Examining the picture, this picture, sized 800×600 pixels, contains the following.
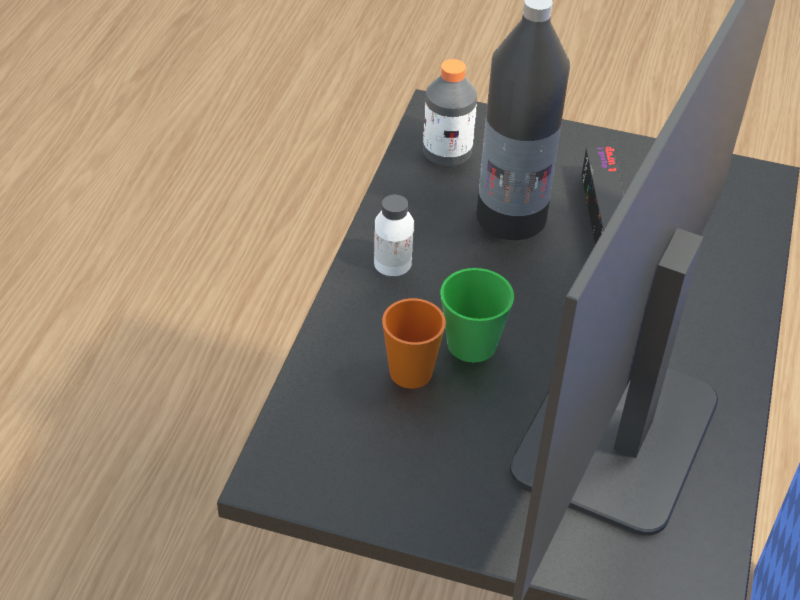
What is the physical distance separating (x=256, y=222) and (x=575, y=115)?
877mm

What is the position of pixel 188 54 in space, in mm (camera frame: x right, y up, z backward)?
(-553, 642, -3380)

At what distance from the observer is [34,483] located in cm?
242.2

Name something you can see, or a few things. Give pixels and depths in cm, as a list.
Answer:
- cup (412, 327): 141.4 cm

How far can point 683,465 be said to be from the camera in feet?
4.392

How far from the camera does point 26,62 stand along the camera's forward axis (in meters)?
3.334

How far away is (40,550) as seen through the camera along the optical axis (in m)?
2.321

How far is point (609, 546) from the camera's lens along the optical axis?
4.196ft

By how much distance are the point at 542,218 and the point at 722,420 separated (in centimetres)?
34.1

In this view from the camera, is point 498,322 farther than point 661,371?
Yes

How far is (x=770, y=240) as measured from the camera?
159.6 cm

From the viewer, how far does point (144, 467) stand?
96.67 inches

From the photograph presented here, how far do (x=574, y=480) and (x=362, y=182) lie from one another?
6.437 feet

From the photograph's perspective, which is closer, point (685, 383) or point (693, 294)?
point (685, 383)

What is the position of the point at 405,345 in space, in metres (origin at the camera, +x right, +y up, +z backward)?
(0.006, -0.048, -1.350)

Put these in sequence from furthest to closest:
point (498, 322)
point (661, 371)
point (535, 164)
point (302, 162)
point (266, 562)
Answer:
point (302, 162) > point (266, 562) > point (535, 164) > point (498, 322) > point (661, 371)

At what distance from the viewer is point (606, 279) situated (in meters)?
0.918

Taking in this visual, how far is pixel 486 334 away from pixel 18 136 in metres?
2.049
